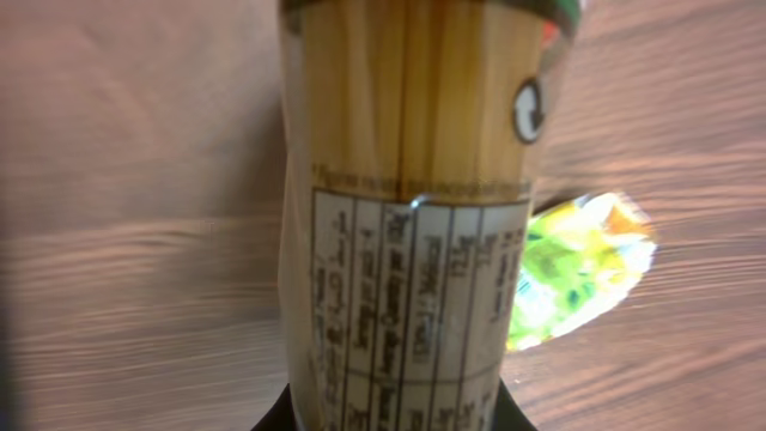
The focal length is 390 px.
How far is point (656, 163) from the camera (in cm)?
28.9
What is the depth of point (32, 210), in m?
0.25
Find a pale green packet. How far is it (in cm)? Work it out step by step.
Location: (591, 246)
Edge pixels: (549, 210), (592, 318)
Span in pixels = sqrt((592 - 549)**2 + (318 - 210)**2) = 116 px
True span ~ 7.5 cm
Depth = focal length * true span / span in pixels = 390 * 7.5 / 116 = 25.2 cm
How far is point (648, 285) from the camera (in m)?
0.30
